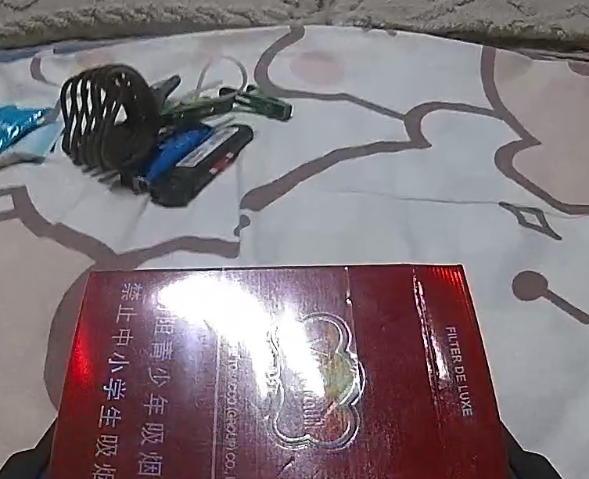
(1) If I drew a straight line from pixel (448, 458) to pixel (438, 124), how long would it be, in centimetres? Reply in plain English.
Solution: approx 27.0 centimetres
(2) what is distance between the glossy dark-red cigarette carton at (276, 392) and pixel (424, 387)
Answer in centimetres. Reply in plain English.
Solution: They're about 2.9 centimetres apart.
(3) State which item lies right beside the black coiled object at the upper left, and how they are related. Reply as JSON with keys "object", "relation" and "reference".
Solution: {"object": "blue and black item", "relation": "next to", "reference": "black coiled object"}
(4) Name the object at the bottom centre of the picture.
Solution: It is a shiny red cigarette box with white printed text.
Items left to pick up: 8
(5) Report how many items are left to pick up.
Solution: 8 items
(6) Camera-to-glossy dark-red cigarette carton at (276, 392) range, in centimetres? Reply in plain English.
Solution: That's 8.7 centimetres.
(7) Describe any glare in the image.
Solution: Strong white glare on the shiny surface
